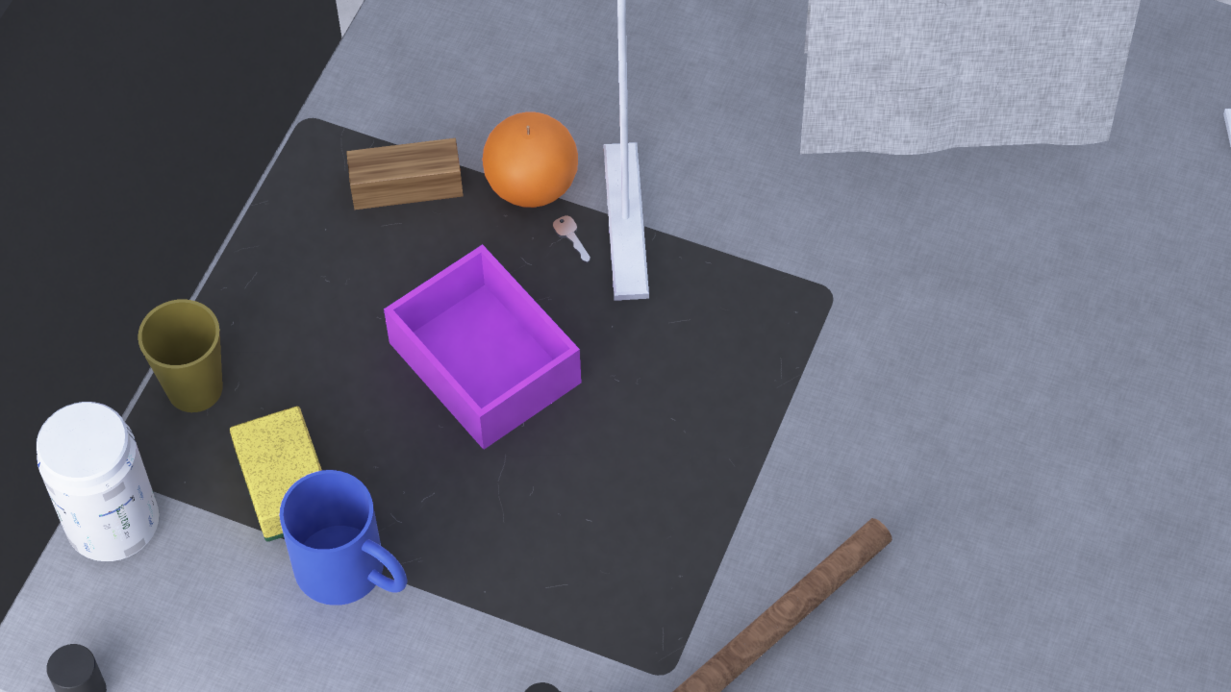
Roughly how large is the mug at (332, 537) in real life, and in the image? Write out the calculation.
Real size ≈ 11.2 cm
Endpoints: (305, 476), (360, 598)
Apparent size = √((360 − 305)² + (598 − 476)²) = 134 px
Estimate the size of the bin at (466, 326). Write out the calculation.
Real size ≈ 14.6 cm
Endpoints: (427, 281), (541, 410)
Apparent size = √((541 − 427)² + (410 − 281)²) = 172 px
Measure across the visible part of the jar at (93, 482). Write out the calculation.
Real size ≈ 7.5 cm
Endpoints: (51, 497), (142, 465)
Apparent size = √((142 − 51)² + (497 − 465)²) = 96 px
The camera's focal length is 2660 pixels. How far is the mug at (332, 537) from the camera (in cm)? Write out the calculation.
Distance = focal length × real size / apparent size = 2660 × 11.2 / 134 = 222.3 cm
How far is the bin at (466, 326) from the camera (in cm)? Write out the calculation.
Distance = focal length × real size / apparent size = 2660 × 14.6 / 172 = 225.8 cm
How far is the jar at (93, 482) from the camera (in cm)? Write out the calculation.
Distance = focal length × real size / apparent size = 2660 × 7.5 / 96 = 207.8 cm
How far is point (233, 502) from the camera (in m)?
2.197
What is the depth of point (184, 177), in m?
2.794
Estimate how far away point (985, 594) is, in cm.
214.3
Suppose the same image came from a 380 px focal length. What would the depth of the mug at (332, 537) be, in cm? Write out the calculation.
Distance = focal length × real size / apparent size = 380 × 11.2 / 134 = 31.8 cm
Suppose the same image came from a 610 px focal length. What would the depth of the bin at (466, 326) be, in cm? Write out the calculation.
Distance = focal length × real size / apparent size = 610 × 14.6 / 172 = 51.8 cm
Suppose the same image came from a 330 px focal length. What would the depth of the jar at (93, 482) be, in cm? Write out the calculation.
Distance = focal length × real size / apparent size = 330 × 7.5 / 96 = 25.8 cm
